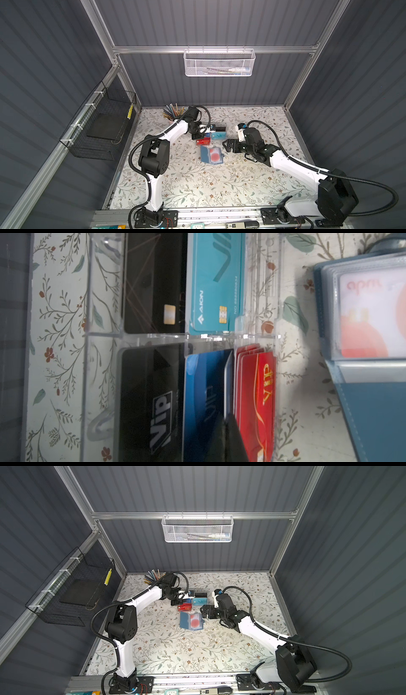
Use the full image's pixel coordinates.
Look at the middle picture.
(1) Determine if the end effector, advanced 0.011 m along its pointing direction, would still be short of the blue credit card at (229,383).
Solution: Yep
